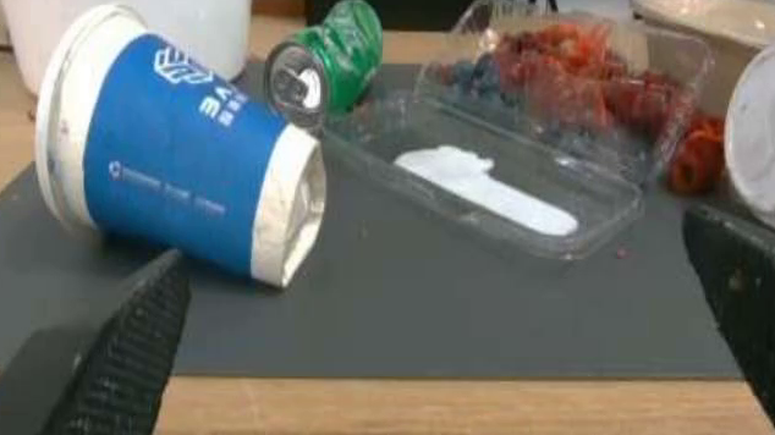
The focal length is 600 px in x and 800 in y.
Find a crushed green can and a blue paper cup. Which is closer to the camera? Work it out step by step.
Crushed green can: at (329, 69), depth: about 41.7 cm
Blue paper cup: at (174, 160), depth: about 26.4 cm
Comparison: 26.4 < 41.7
Closer to the camera: blue paper cup
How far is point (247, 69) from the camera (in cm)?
56.4
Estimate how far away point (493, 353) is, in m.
0.250
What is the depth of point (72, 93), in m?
0.263
